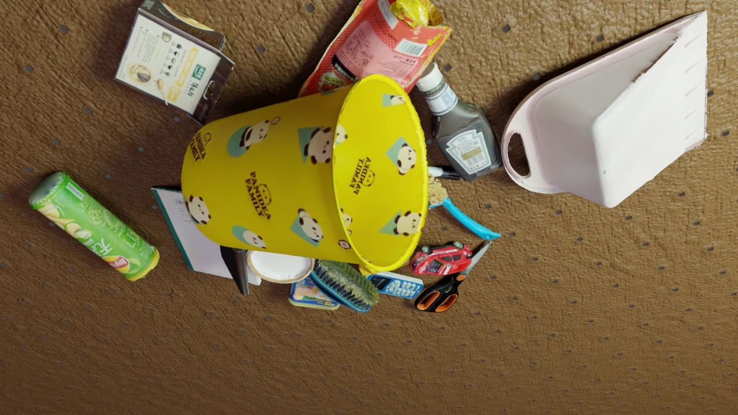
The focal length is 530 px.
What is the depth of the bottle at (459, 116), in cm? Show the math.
Edge pixels: (426, 67), (488, 174)
Real size across the line of sight ≈ 17.6 cm
Apparent size = √((488 - 426)² + (174 - 67)²) = 124 px
Distance from the camera = focal length × real size / apparent size = 530 × 17.6 / 124 = 75.2 cm
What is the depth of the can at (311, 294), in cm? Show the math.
Edge pixels: (288, 298), (340, 305)
Real size across the line of sight ≈ 9.8 cm
Apparent size = √((340 - 288)² + (305 - 298)²) = 52 px
Distance from the camera = focal length × real size / apparent size = 530 × 9.8 / 52 = 99.9 cm
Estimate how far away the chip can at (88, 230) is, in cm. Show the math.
Edge pixels: (39, 182), (148, 272)
Real size across the line of sight ≈ 23.6 cm
Apparent size = √((148 - 39)² + (272 - 182)²) = 141 px
Distance from the camera = focal length × real size / apparent size = 530 × 23.6 / 141 = 88.7 cm
